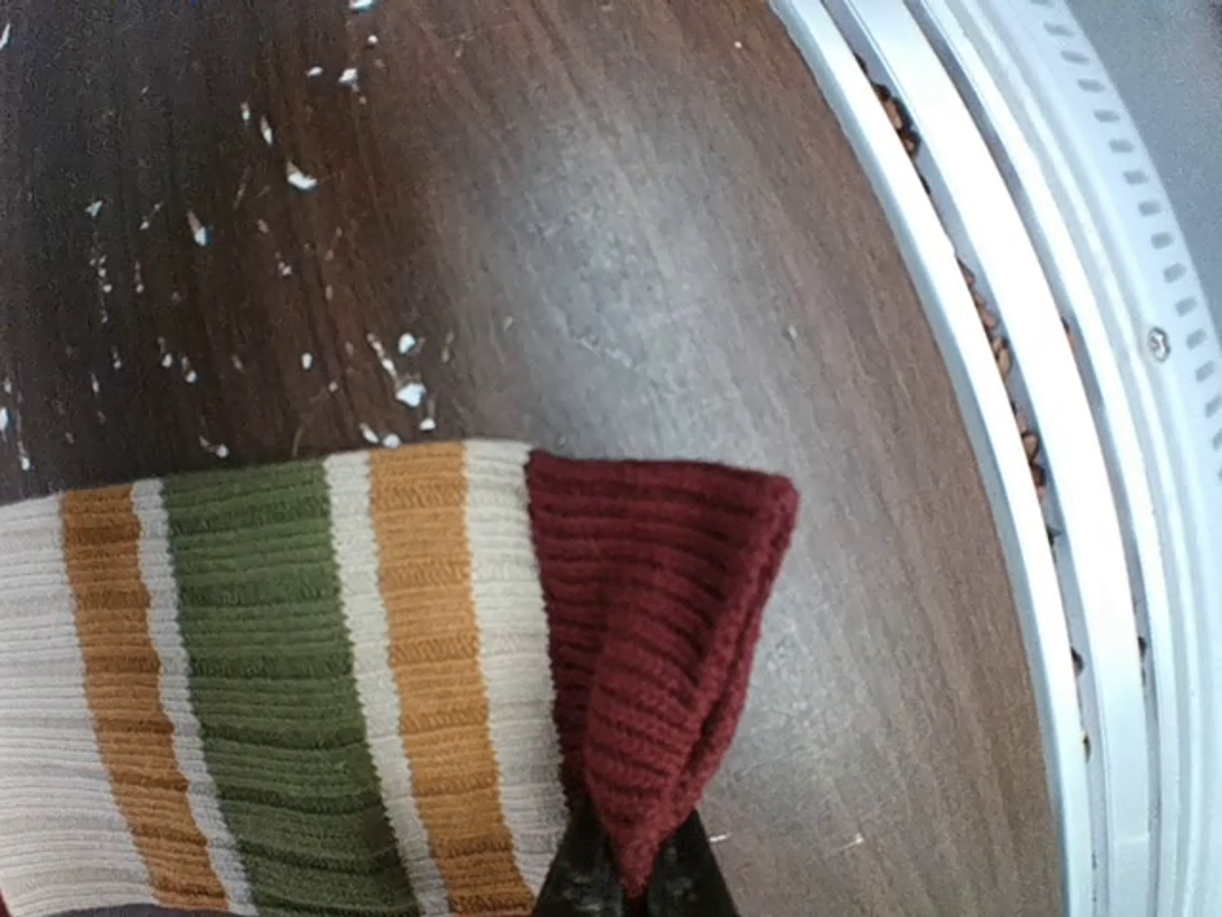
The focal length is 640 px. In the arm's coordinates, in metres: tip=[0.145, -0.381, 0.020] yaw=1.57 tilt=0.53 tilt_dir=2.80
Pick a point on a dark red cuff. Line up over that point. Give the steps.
Dark red cuff: at (659, 612)
Spot straight below the gripper: (619, 778)
Error right in the image ≈ 0.002 m
Error up in the image ≈ 0.034 m
Image right, in the arm's axes = (cos(yaw), sin(yaw)) = (cos(1.57), sin(1.57)) = (0.001, 1.000)
Image up, in the arm's axes = (-sin(yaw), cos(yaw)) = (-1.000, 0.001)
Move = error right · image right + error up · image up = 0.002 · (0.001, 1.000) + 0.034 · (-1.000, 0.001) = (-0.034, 0.002) m
Target = tip + move = (0.145, -0.381) + (-0.034, 0.002) = (0.111, -0.379) m
Distance to move = √((-0.034)² + 0.002²) = 0.034 m
Lined up before the move (within 0.02 m)? 0.034 ≥ 0.02, so no
